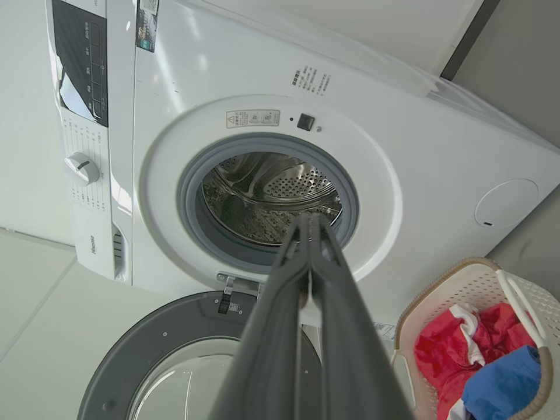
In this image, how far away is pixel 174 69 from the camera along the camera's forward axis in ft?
1.280

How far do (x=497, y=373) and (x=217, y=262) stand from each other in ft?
1.753

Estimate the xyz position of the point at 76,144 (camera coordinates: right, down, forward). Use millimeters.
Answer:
(-333, -107, 494)

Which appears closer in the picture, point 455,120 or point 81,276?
point 455,120

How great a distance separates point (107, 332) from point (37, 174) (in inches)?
28.73

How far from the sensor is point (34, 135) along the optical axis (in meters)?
1.156

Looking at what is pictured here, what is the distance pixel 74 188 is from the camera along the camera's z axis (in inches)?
21.82

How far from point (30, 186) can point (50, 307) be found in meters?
0.529

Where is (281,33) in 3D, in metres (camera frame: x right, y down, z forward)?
(0.002, -0.230, 0.371)

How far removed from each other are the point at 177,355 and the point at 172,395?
6.9 cm

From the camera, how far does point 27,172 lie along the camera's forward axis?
1.274 meters

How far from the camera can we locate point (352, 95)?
0.388 metres

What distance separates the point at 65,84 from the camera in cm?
43.3

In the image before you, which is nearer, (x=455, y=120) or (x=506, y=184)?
(x=455, y=120)

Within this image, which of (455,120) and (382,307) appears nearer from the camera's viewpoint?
(455,120)

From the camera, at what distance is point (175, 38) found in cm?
36.8

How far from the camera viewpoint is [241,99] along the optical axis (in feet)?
1.378

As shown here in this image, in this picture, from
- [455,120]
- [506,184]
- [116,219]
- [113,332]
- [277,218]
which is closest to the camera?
[455,120]

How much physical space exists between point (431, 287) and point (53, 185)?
4.941 ft

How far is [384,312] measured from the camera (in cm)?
70.3

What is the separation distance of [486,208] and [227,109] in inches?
18.81

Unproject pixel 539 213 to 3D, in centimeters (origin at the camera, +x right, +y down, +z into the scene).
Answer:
(49.8, 0.6, 50.2)

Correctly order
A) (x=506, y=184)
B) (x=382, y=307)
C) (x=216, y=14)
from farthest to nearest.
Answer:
1. (x=382, y=307)
2. (x=506, y=184)
3. (x=216, y=14)
